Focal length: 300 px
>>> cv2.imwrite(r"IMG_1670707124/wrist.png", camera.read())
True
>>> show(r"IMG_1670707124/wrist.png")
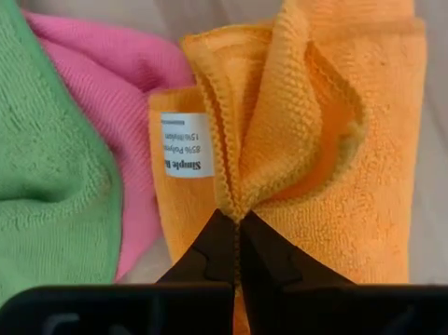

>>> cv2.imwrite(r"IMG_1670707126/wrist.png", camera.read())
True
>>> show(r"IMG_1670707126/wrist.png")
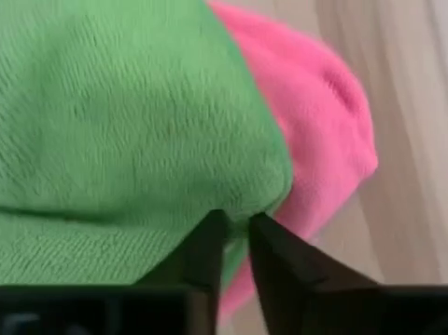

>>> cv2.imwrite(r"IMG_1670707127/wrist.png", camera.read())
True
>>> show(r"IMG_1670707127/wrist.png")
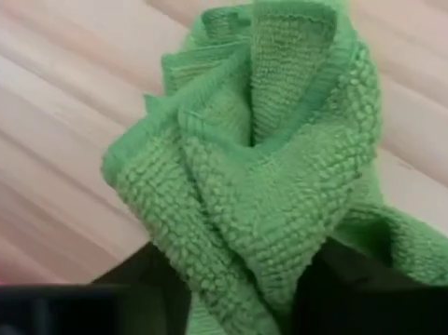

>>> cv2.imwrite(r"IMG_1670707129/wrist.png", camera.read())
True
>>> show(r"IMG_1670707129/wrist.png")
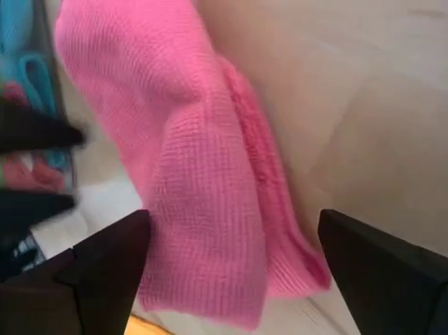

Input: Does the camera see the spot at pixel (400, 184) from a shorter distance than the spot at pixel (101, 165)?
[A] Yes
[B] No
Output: [A]
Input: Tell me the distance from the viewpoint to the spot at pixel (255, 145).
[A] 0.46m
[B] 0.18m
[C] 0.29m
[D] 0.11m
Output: [D]
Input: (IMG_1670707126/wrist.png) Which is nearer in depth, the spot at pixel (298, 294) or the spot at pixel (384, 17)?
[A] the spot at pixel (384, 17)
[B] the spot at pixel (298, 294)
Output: [B]
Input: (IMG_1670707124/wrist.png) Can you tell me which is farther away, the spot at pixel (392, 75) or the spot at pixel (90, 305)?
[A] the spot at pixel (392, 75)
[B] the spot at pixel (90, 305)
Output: [A]
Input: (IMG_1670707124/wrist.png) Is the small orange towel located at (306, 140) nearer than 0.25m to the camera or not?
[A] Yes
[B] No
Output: [A]
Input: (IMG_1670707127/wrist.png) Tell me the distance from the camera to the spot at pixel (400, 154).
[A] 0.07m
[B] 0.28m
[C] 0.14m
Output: [C]
